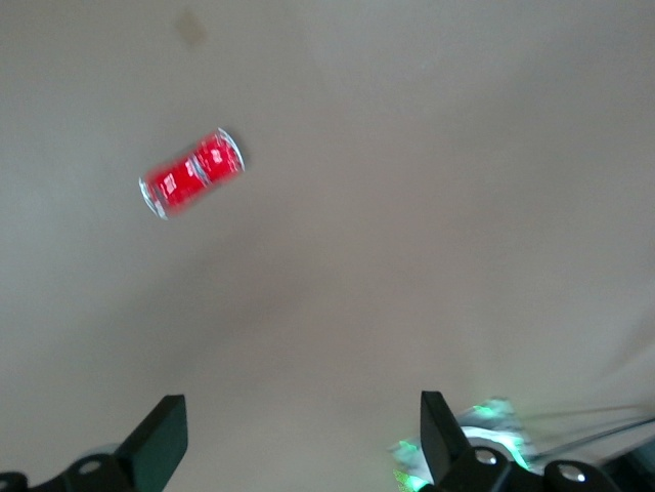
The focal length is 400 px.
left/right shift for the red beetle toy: 14.4 cm to the left.
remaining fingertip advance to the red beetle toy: 28.6 cm.
